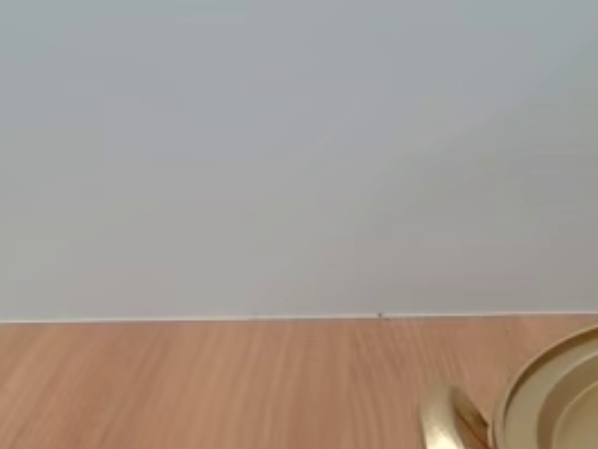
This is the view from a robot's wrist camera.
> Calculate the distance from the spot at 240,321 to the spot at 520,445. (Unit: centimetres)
About 27 cm.
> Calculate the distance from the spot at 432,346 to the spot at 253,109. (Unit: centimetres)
About 16 cm.
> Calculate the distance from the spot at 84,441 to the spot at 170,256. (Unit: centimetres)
About 14 cm.
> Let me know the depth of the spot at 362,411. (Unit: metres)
The depth is 0.41 m.
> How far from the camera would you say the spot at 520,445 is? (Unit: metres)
Its depth is about 0.26 m.
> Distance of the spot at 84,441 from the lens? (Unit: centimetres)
40 cm, roughly.
